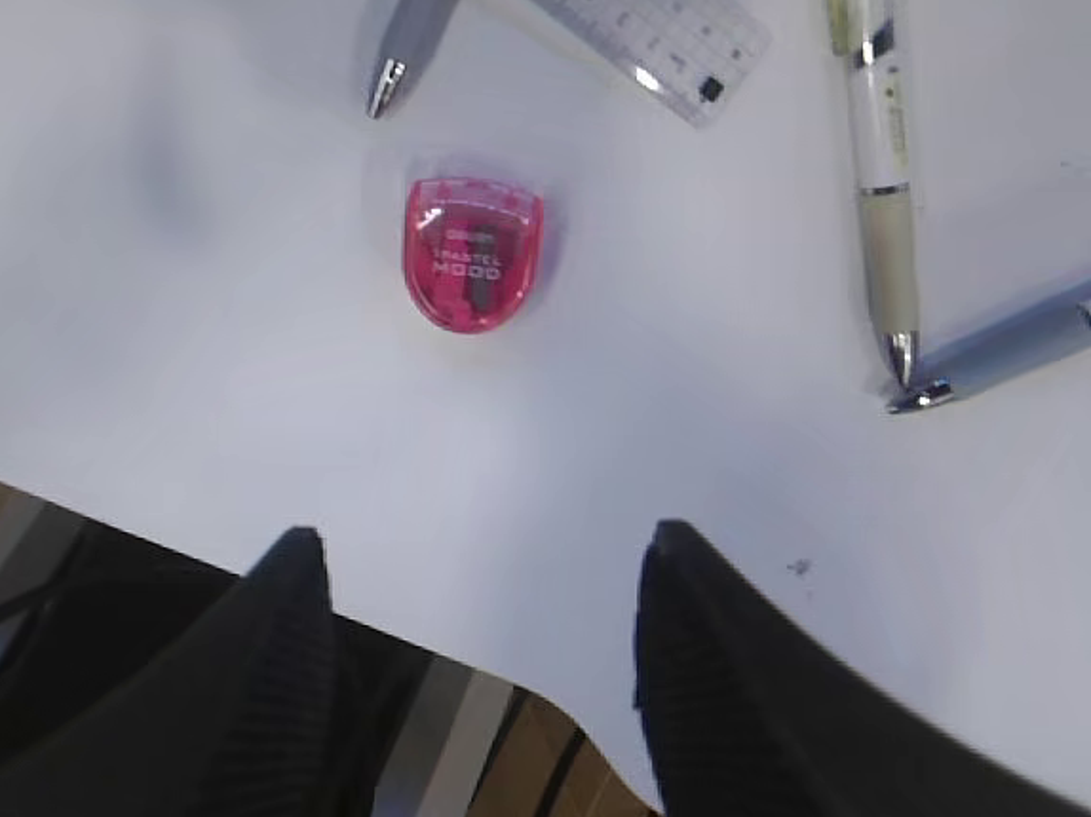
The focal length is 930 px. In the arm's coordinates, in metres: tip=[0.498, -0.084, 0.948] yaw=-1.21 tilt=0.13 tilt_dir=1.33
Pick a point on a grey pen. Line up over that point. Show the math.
Grey pen: at (430, 0)
Going straight down, the gripper lands at: (523, 276)
Error right in the picture ≈ -0.026 m
Error up in the picture ≈ 0.067 m
Picture right, in the arm's axes = (cos(yaw), sin(yaw)) = (cos(-1.21), sin(-1.21)) = (0.353, -0.936)
Picture up, in the arm's axes = (-sin(yaw), cos(yaw)) = (0.936, 0.353)
Move = error right × picture right + error up × picture up = -0.026 × (0.353, -0.936) + 0.067 × (0.936, 0.353) = (0.054, 0.048) m
Target = tip + move = (0.498, -0.084) + (0.054, 0.048) = (0.552, -0.036) m
Length of the move = √(0.054² + 0.048²) = 0.072 m
Lined up already (within 0.02 m)? 0.072 ≥ 0.02, so no
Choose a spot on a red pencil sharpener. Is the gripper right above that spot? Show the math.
Red pencil sharpener: at (472, 244)
Going straight down, the gripper lands at: (523, 276)
Error right in the picture ≈ -0.013 m
Error up in the picture ≈ 0.008 m
Picture right, in the arm's axes = (cos(yaw), sin(yaw)) = (cos(-1.21), sin(-1.21)) = (0.353, -0.936)
Picture up, in the arm's axes = (-sin(yaw), cos(yaw)) = (0.936, 0.353)
Move = error right × picture right + error up × picture up = -0.013 × (0.353, -0.936) + 0.008 × (0.936, 0.353) = (0.003, 0.015) m
Target = tip + move = (0.498, -0.084) + (0.003, 0.015) = (0.501, -0.069) m
Length of the move = √(0.003² + 0.015²) = 0.015 m
Lined up (within 0.02 m)? 0.015 < 0.02, so yes
